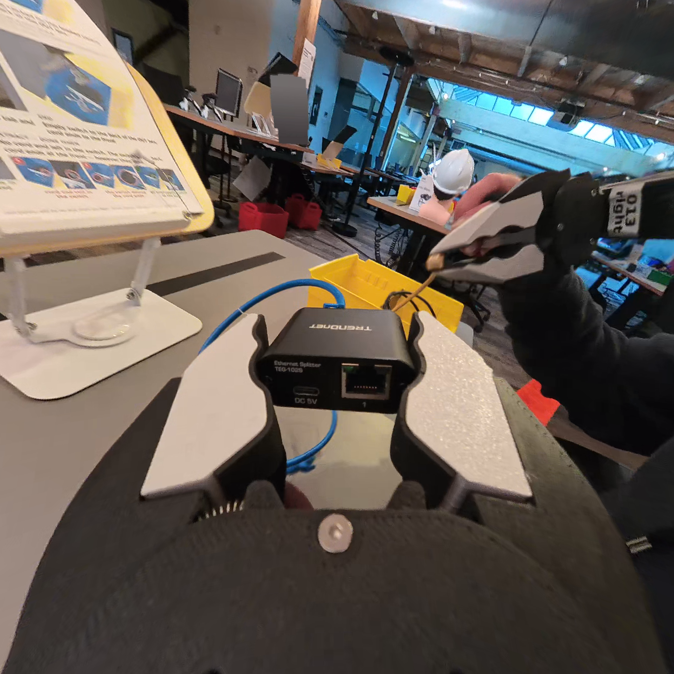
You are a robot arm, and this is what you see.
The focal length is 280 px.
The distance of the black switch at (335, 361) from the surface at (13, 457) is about 0.36 m.
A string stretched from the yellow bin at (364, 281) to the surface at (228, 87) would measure 3.29 m.
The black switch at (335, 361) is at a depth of 0.09 m.
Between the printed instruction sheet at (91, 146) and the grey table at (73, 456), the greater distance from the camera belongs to the printed instruction sheet.
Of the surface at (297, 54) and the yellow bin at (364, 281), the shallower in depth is the yellow bin at (364, 281).
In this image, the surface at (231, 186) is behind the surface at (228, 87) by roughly 1.48 m.
